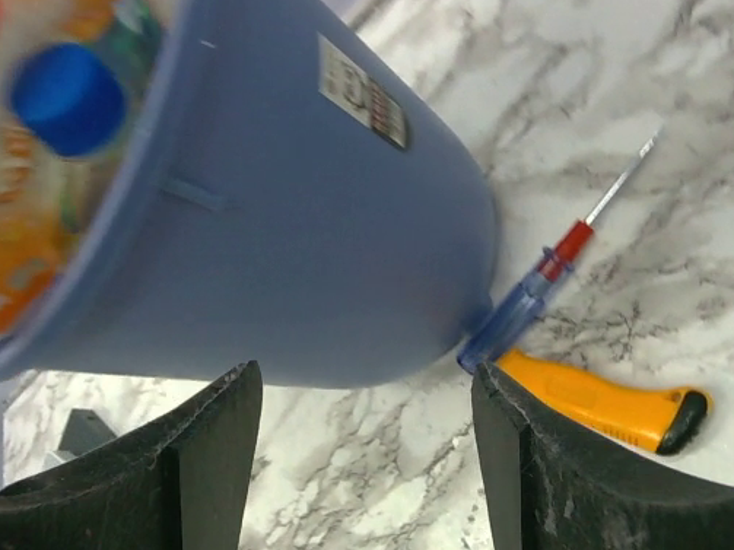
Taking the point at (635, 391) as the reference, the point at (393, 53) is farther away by 0.23 m.
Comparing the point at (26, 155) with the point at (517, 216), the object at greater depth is the point at (517, 216).
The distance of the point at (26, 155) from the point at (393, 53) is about 0.41 m.
